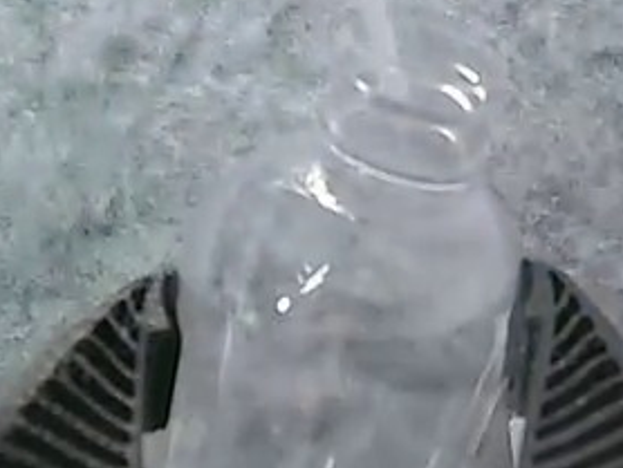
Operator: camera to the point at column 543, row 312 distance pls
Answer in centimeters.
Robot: ~12.4 cm
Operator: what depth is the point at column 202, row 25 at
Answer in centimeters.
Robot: ~27.8 cm
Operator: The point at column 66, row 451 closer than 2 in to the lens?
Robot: nope
